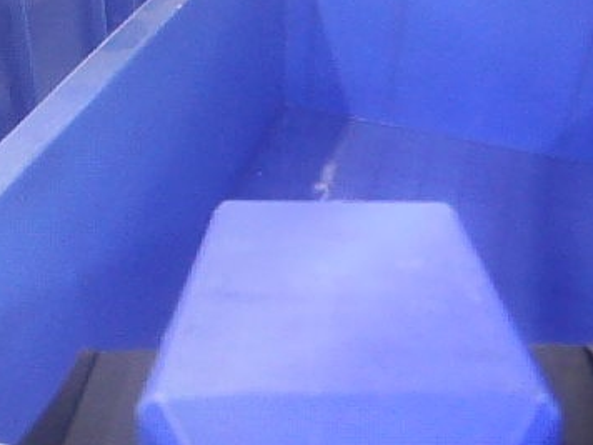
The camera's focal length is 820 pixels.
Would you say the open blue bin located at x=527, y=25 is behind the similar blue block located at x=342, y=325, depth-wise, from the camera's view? Yes.
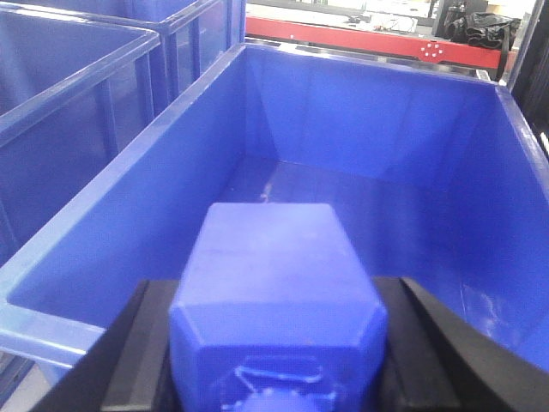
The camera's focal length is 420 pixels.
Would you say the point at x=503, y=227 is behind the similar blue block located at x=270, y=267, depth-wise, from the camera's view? Yes.
